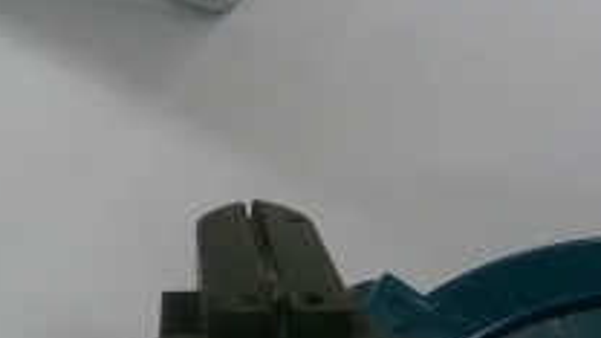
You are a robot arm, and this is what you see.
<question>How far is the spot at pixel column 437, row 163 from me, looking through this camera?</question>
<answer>19.9 centimetres</answer>
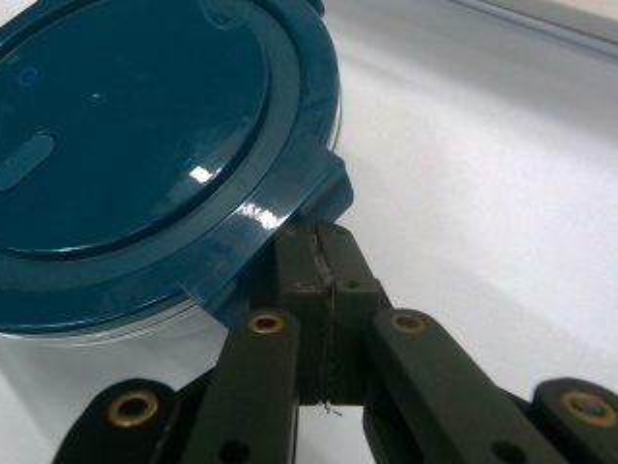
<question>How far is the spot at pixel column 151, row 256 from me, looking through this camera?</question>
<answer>9.1 centimetres</answer>
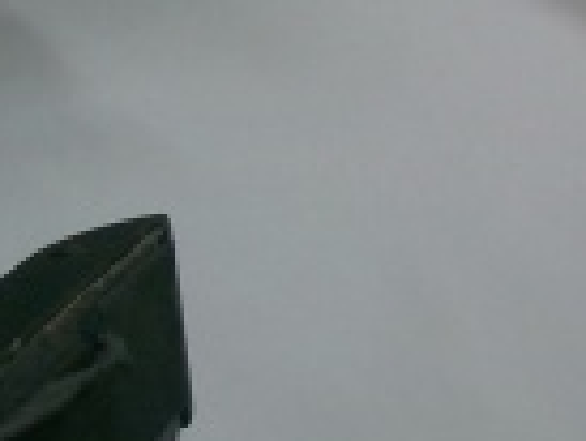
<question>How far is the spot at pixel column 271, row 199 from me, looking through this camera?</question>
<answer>26.3 centimetres</answer>
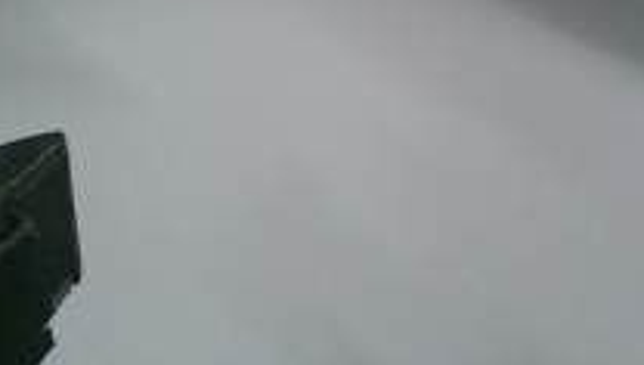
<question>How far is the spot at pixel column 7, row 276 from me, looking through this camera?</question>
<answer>7.2 centimetres</answer>
